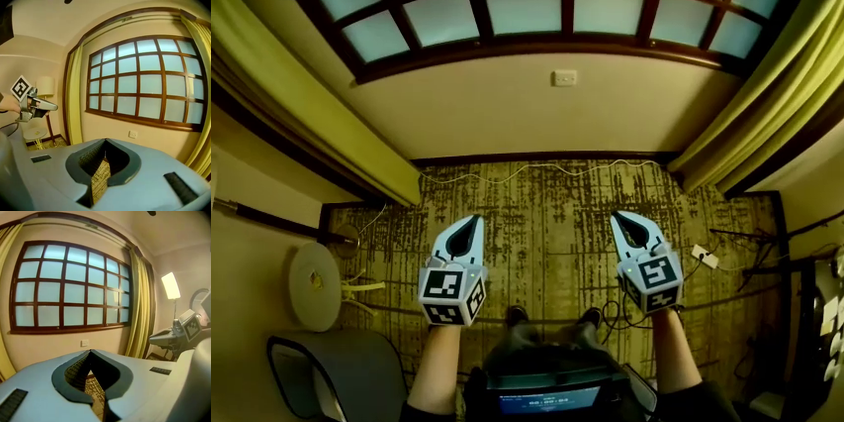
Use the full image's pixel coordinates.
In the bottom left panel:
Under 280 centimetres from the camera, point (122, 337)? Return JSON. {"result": true}
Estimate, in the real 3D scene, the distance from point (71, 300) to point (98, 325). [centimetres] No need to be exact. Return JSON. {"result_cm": 46}
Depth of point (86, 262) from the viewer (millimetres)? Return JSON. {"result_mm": 703}
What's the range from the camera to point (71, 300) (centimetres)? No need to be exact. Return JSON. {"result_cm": 67}
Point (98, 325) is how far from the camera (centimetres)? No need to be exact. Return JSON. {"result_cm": 89}
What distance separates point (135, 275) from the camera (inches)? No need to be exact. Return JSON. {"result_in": 42}
